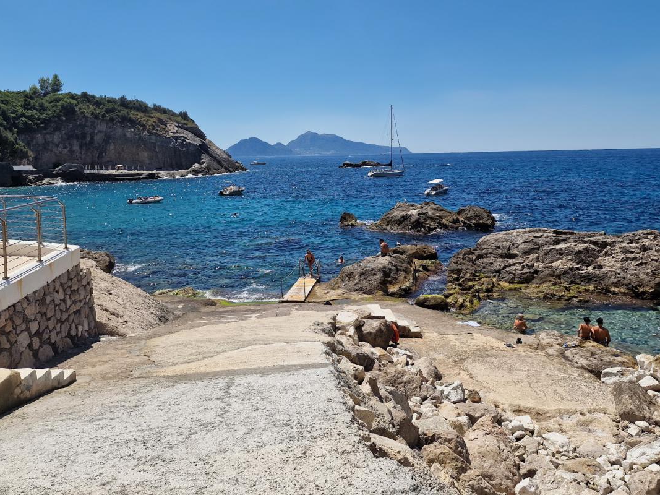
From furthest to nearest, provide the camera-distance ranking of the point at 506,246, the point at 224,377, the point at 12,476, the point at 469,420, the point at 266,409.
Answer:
the point at 506,246 > the point at 469,420 > the point at 224,377 > the point at 266,409 > the point at 12,476

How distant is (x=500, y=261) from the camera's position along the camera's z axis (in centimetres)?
2445

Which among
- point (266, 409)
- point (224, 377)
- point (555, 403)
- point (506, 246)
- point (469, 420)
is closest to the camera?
point (266, 409)

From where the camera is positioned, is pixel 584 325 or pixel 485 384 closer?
pixel 485 384

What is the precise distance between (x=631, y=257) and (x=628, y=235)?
2125mm

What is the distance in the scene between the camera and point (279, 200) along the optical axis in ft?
223

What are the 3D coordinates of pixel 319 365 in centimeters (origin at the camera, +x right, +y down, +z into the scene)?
(-13, 150, 626)

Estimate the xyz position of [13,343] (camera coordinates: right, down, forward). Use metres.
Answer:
(-4.70, 1.43, 7.55)

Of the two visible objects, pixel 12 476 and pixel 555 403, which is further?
pixel 555 403

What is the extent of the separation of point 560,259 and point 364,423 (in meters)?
21.3

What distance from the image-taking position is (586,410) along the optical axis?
31.7 feet

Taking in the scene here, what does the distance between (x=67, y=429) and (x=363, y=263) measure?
19.5 m

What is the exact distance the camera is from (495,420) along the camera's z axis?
8.06 meters

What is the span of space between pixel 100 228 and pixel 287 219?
1672 cm

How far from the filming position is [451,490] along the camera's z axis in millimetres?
4004

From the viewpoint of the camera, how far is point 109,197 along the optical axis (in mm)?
72222

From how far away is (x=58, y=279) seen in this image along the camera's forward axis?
9.09 m

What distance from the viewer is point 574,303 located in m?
20.2

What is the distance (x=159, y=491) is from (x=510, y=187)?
3120 inches

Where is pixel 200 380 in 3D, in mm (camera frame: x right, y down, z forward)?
(-1538, 1585, 5977)

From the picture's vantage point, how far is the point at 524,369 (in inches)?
477

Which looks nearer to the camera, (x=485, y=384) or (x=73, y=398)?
(x=73, y=398)

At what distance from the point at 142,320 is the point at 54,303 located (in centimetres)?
414
